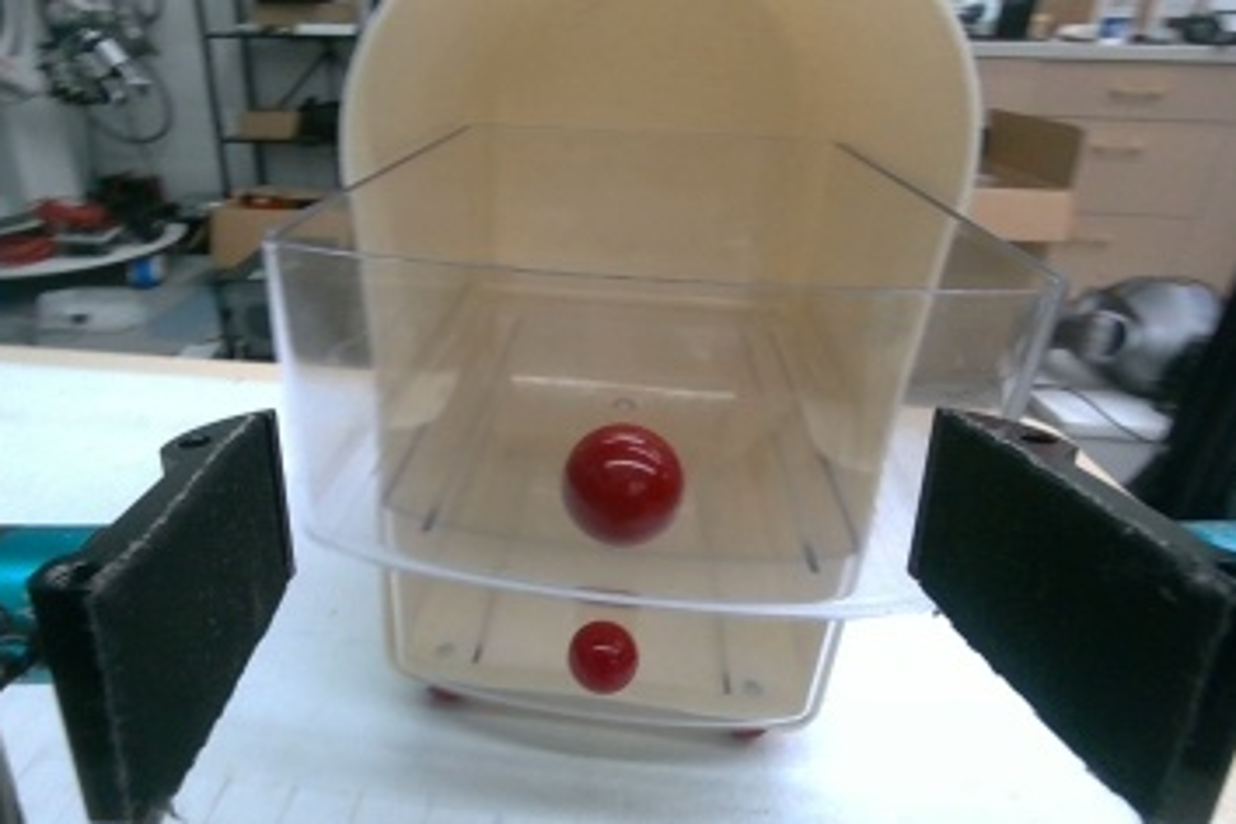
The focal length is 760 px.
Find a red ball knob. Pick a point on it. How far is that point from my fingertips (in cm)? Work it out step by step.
Where the fingertips would meet: at (579, 462), depth ≈ 11.2 cm
Red ball knob: at (605, 651), depth ≈ 18.4 cm
Ahead = object depth − fingertip depth = 18.4 − 11.2 = 7.2 cm
Right of the fingertips ≈ 1.2 cm
Down from the fingertips ≈ 5.0 cm
Distance = √(ahead² + right² + down²) = √(7.2² + 1.2² + 5.0²) = 8.8 cm
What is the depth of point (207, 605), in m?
0.076
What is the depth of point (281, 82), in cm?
310.2
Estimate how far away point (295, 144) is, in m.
3.122
